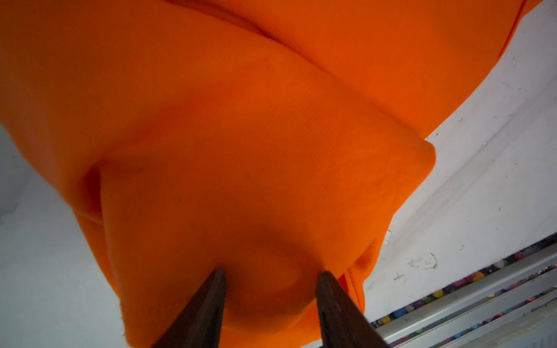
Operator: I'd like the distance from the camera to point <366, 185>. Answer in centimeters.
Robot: Approximately 10.7 cm.
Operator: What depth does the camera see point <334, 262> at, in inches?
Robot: Maybe 4.1 in.
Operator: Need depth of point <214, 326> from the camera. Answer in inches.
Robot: Estimated at 3.2 in.
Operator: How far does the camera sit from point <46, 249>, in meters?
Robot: Approximately 0.125 m.
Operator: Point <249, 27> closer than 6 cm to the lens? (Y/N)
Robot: N
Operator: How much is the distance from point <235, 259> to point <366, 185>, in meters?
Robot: Around 0.078 m.
